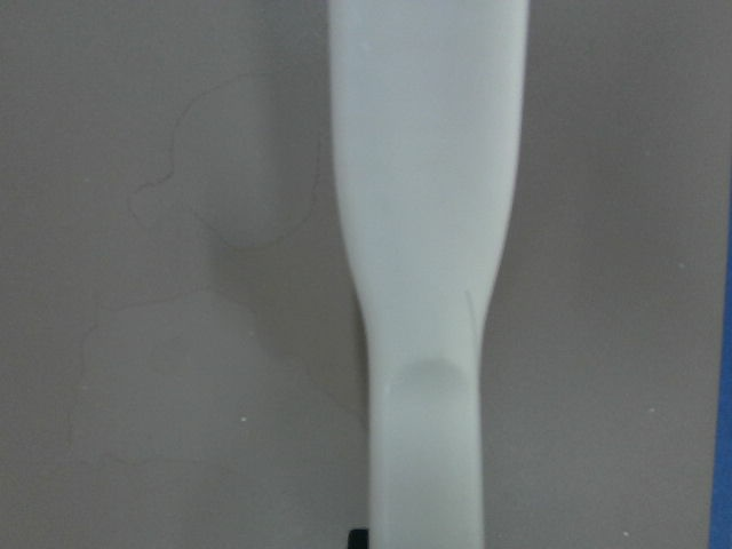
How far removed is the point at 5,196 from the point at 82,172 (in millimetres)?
36

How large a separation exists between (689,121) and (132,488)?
28.1cm

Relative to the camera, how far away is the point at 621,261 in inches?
8.43

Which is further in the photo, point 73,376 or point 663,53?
point 73,376

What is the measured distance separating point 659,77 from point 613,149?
0.03 m

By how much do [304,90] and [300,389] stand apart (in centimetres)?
12.4

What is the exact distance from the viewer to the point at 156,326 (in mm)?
227

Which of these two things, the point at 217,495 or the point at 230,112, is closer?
the point at 230,112

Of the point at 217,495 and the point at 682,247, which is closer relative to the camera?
the point at 682,247

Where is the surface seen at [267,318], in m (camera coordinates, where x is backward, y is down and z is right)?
(-0.224, 0.019, -0.043)

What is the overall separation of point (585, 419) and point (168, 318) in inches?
7.16

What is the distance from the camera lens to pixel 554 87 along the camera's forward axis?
20.7cm

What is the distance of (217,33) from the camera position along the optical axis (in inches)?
8.28

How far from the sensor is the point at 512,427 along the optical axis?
22.5 cm

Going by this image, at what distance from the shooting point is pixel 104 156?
8.63 inches

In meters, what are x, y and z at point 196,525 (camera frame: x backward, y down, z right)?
(-0.238, 0.114, -0.077)

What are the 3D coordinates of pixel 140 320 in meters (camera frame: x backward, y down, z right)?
(-0.227, 0.021, -0.098)

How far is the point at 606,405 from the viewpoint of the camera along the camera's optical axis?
222 millimetres

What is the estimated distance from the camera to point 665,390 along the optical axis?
0.722ft

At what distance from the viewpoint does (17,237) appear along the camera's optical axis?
22.5 centimetres
